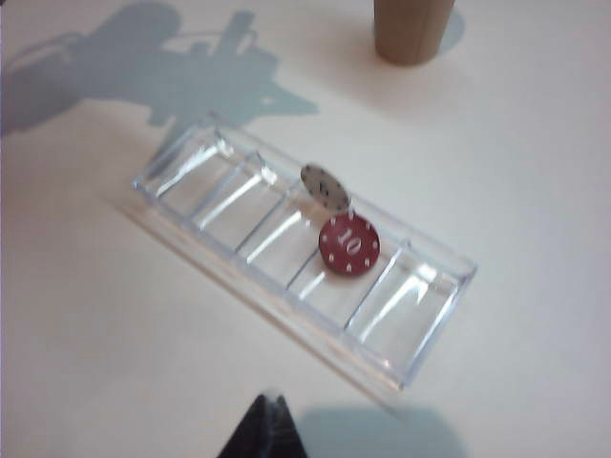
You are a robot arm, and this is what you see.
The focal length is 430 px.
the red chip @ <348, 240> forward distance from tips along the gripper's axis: 6.3 in.
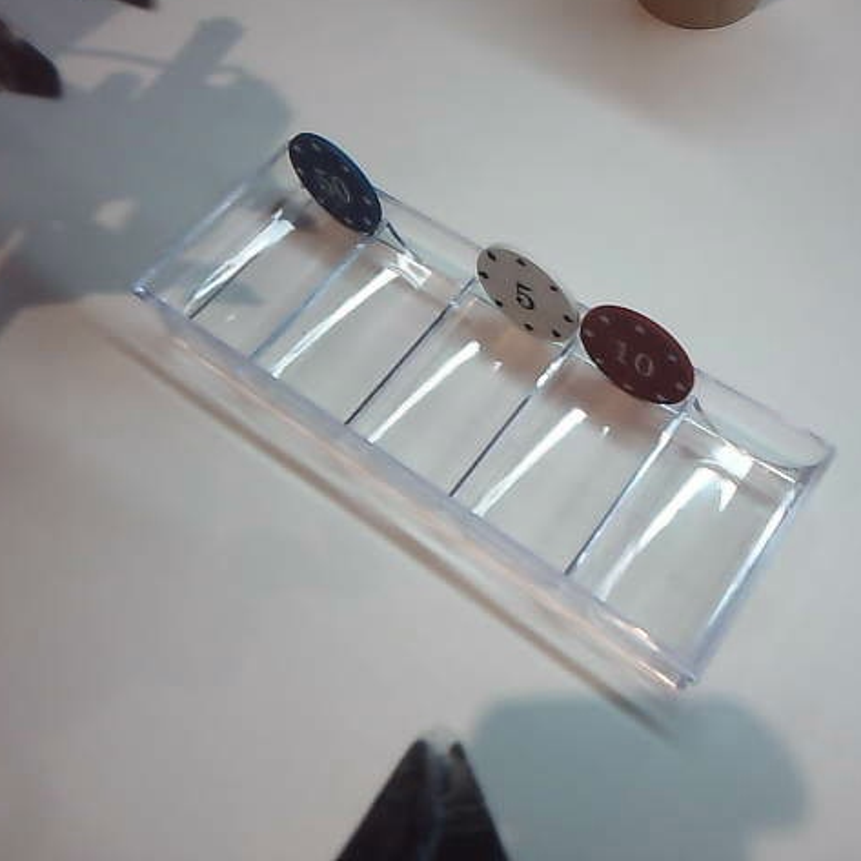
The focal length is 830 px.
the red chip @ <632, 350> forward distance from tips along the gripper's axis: 6.2 in.
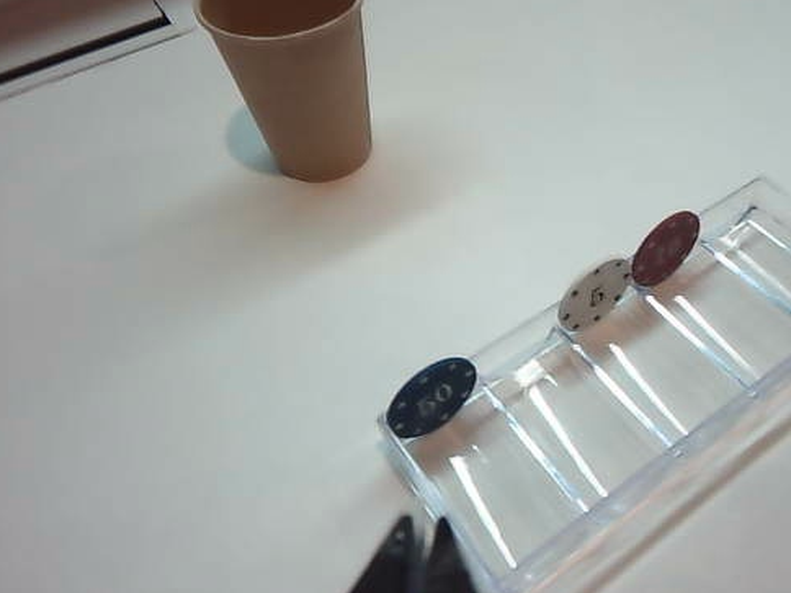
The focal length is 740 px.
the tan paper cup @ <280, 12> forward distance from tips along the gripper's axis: 12.2 in.
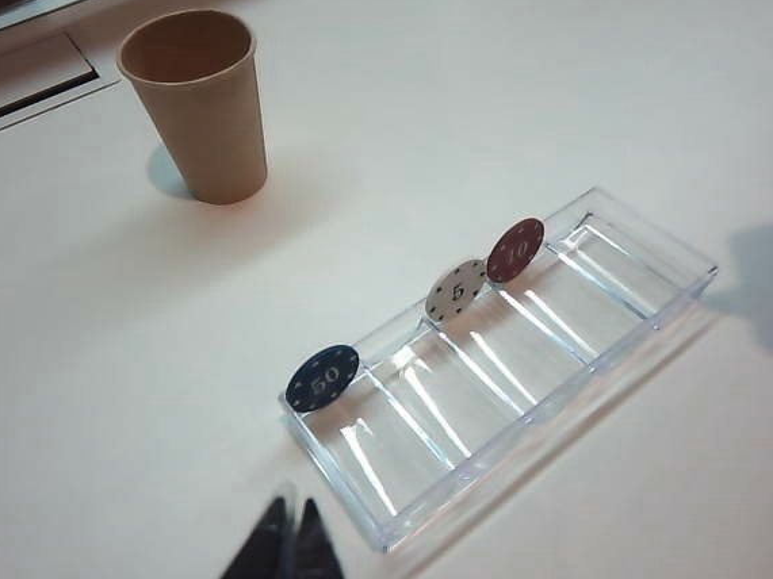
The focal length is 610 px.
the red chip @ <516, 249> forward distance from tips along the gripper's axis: 8.6 in.
